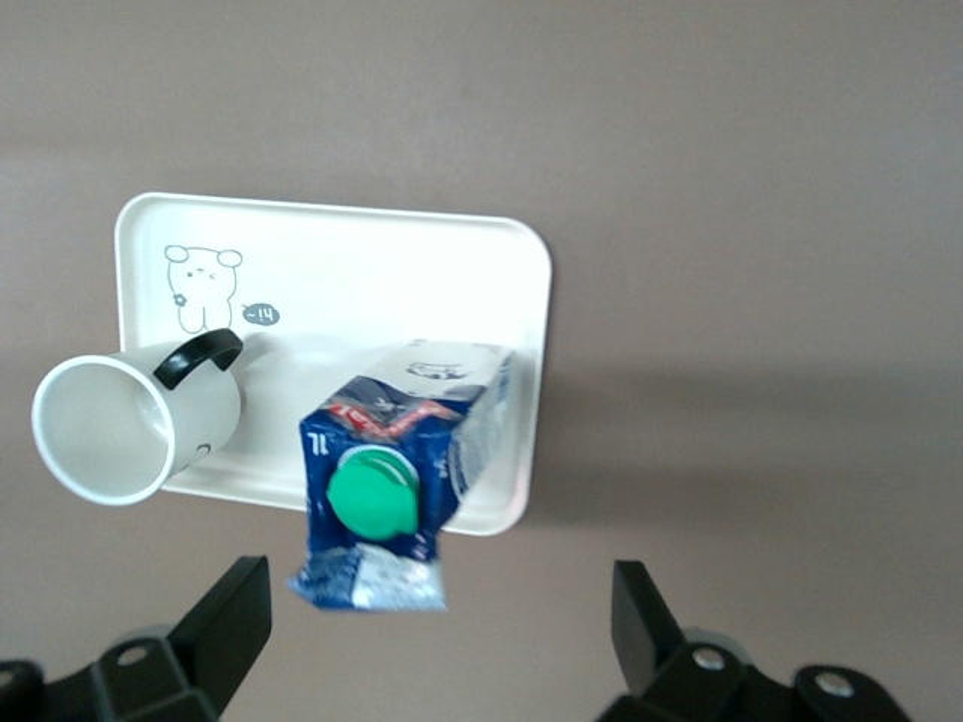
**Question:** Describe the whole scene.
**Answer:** A white tray with a cartoon animal drawn on it lies on a plain greyish-brown surface. A white mug with a black handle and a blue and white carton with a green cap stand on the tray. Two black gripper fingers reach in from the bottom of the view.

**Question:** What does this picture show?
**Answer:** It shows a mug and a drink carton on a white tray, seen from above with a black gripper at the bottom edge.

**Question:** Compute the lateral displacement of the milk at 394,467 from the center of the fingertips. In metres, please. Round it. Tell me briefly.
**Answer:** The TCP must translate sideways to align with the milk at 394,467, by 0.02m left.

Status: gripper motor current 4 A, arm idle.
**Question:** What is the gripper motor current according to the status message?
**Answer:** The gripper motor current is 4 A.

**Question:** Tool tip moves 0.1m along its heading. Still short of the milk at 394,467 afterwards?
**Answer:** No.

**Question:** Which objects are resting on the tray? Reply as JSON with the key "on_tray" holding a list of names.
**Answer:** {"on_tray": ["mug", "carton"]}

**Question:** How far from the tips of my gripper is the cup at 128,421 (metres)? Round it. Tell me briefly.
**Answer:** The cup at 128,421 is located 0.35m from the end effector's fingertips.

